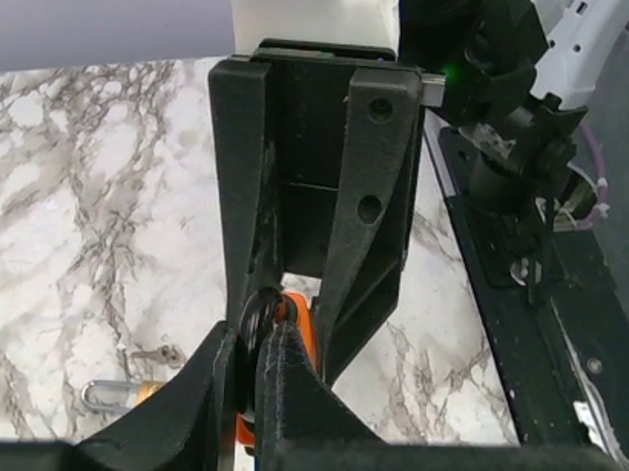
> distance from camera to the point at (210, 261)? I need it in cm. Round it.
55 cm
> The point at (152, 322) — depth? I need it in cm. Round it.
51 cm
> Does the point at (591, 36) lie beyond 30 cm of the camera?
Yes
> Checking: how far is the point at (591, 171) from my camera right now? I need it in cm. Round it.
63 cm
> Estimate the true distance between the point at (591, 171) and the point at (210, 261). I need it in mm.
394 mm
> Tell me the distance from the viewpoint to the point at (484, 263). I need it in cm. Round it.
55 cm
